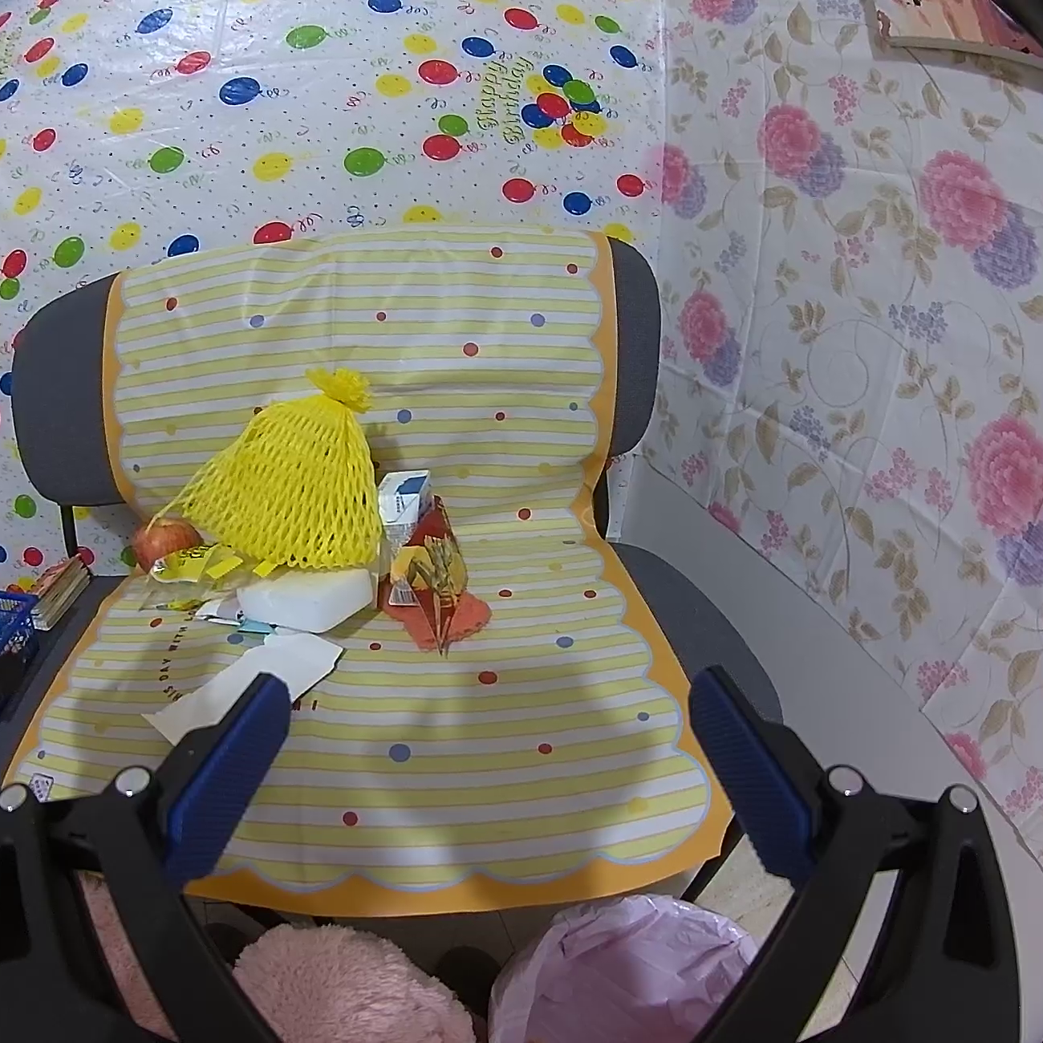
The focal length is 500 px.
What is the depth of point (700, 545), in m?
0.75
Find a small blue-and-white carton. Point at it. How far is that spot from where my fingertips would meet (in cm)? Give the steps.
Where the fingertips would meet: pixel (491, 677), depth ~ 12.9 cm
Small blue-and-white carton: pixel (403, 498), depth ~ 38.6 cm
Forward = object depth - fingertip depth = 38.6 - 12.9 = 25.7 cm
Right of the fingertips ~ -6.7 cm
Down from the fingertips ~ -7.0 cm
Total distance = sqrt(forward**2 + right**2 + down**2) = sqrt(25.7**2 + (-6.7)**2 + (-7.0)**2) = 27.5 cm
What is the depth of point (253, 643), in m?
0.38
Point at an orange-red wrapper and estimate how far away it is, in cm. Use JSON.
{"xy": [436, 594], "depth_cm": 37.6}
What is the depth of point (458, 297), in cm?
46.1
